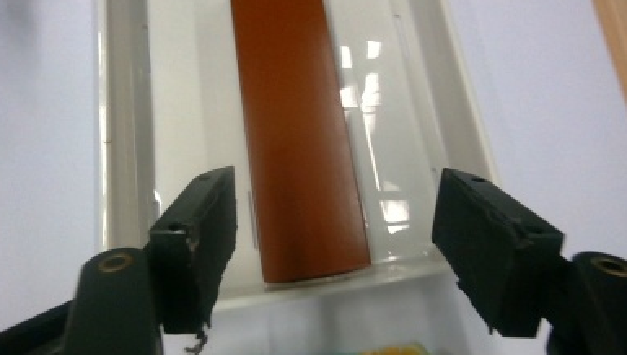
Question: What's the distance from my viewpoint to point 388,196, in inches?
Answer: 8.8 inches

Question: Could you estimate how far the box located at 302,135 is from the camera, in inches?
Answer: 6.5 inches

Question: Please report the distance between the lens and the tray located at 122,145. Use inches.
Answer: 7.3 inches

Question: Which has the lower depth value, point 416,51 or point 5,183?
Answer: point 5,183

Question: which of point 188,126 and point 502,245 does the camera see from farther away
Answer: point 188,126

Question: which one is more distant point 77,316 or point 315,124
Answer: point 315,124

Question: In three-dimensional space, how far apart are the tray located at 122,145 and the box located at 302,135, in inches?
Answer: 3.9 inches

